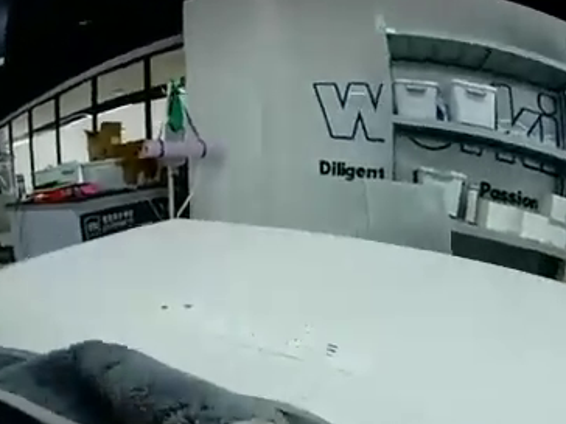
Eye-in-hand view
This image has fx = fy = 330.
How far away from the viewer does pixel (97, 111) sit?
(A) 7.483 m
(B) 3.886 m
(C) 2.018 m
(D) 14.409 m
(B)
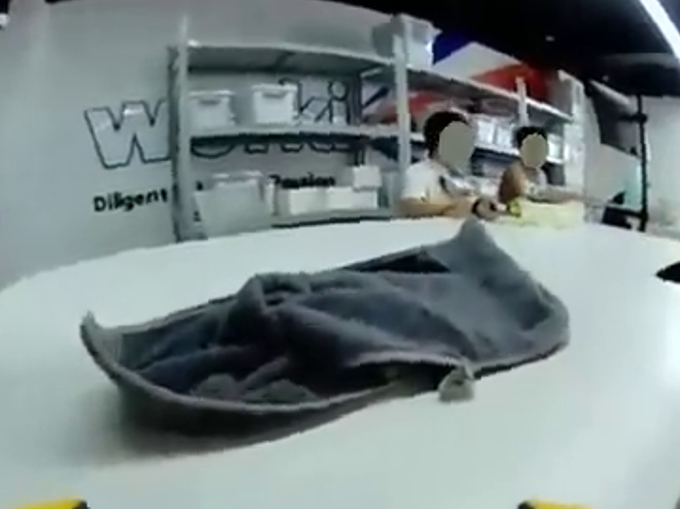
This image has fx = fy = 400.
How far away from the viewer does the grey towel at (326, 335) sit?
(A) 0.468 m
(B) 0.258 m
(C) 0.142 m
(B)
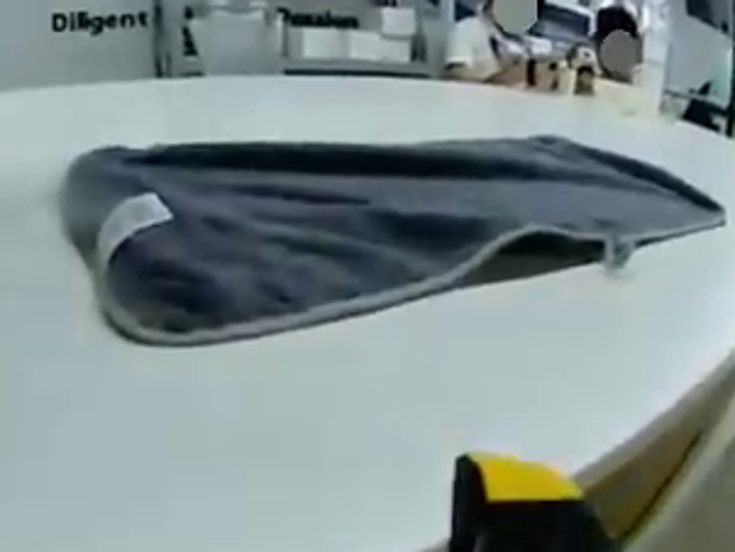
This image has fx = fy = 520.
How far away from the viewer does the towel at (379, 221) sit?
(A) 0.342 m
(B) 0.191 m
(A)
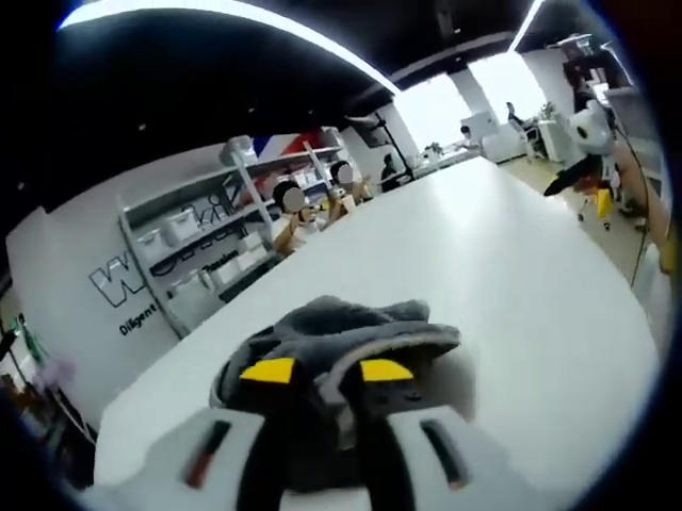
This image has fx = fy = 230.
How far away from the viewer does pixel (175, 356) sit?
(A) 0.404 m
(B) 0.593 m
(B)
